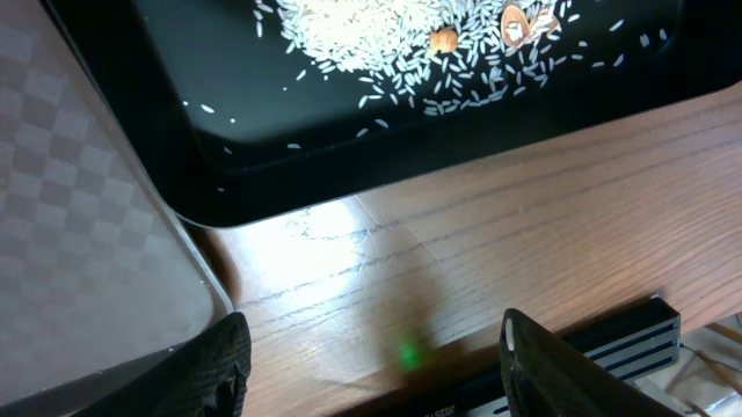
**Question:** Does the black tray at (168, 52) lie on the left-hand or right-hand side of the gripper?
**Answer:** Confirmed: left.

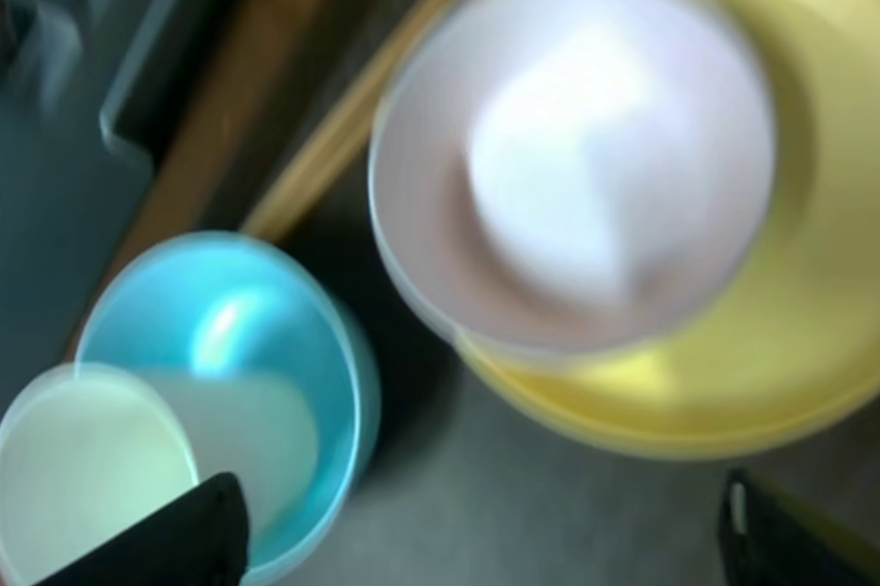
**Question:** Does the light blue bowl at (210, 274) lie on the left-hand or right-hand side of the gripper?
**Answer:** Confirmed: left.

